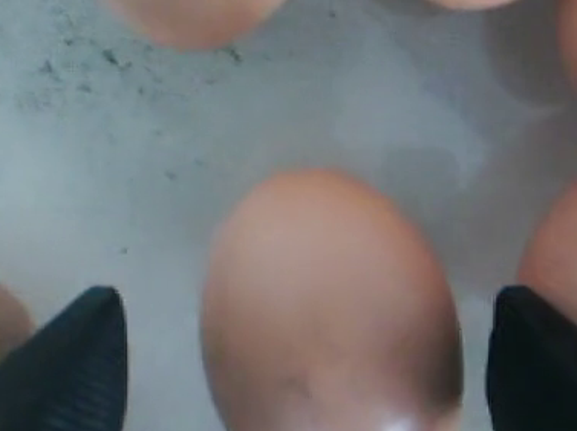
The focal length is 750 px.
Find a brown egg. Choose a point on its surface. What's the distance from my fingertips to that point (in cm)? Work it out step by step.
Where the fingertips would meet: pixel (317, 339), depth ≈ 12.0 cm
Brown egg: pixel (331, 324), depth ≈ 11.1 cm
Forward = object depth - fingertip depth = 11.1 - 12.0 = -0.9 cm
Right of the fingertips ≈ 0.2 cm
Down from the fingertips ≈ -0.5 cm
Straight-line distance = √(forward² + right² + down²) = √((-0.9)² + 0.2² + (-0.5)²) = 1.0 cm
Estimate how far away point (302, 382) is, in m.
0.110
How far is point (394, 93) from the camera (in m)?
0.152
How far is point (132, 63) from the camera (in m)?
0.152
